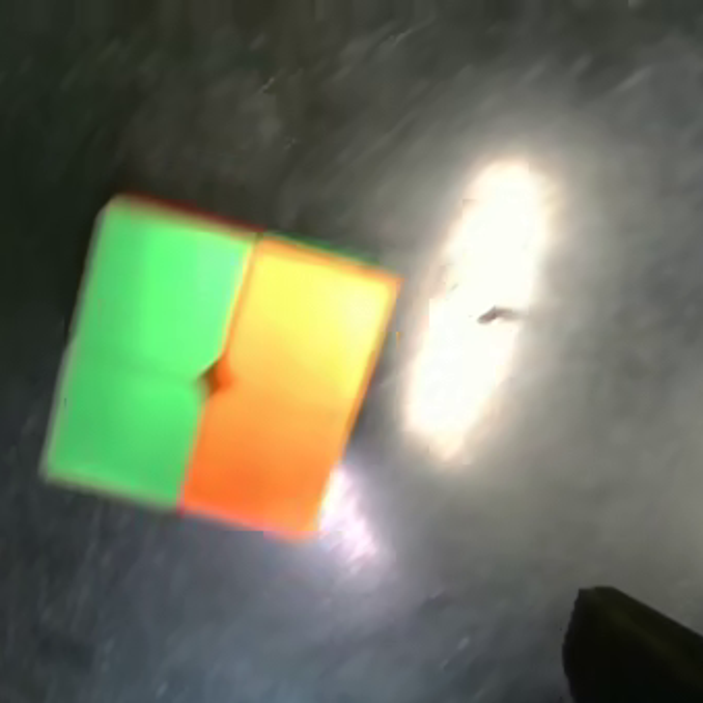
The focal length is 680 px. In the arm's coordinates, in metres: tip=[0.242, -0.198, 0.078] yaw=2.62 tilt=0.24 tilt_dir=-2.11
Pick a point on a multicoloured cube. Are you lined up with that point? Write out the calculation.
Multicoloured cube: at (218, 388)
Where the gripper would land: (263, 487)
Error right in the image ≈ -0.009 m
Error up in the image ≈ 0.020 m
Image right, in the arm's axes = (cos(yaw), sin(yaw)) = (cos(2.62), sin(2.62)) = (-0.867, 0.498)
Image up, in the arm's axes = (-sin(yaw), cos(yaw)) = (-0.498, -0.867)
Move = error right × image right + error up × image up = -0.009 × (-0.867, 0.498) + 0.020 × (-0.498, -0.867) = (-0.002, -0.022) m
Goal = tip + move = (0.242, -0.198) + (-0.002, -0.022) = (0.240, -0.220) m
Distance to move = √((-0.002)² + (-0.022)²) = 0.022 m
Lined up (within 0.02 m)? 0.022 ≥ 0.02, so no
